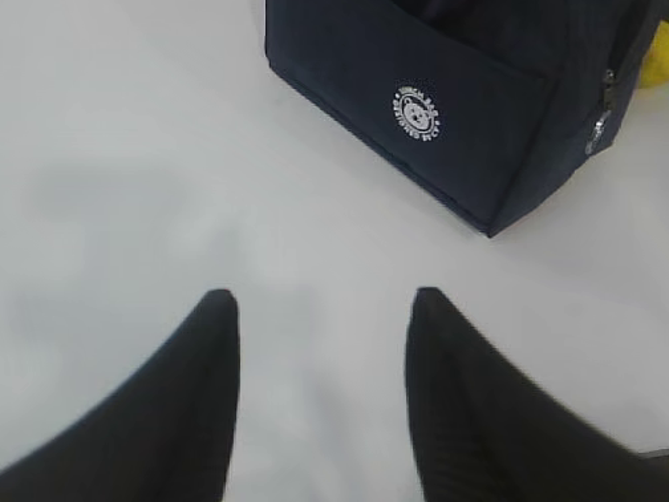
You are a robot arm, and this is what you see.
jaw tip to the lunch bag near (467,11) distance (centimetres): 22.7
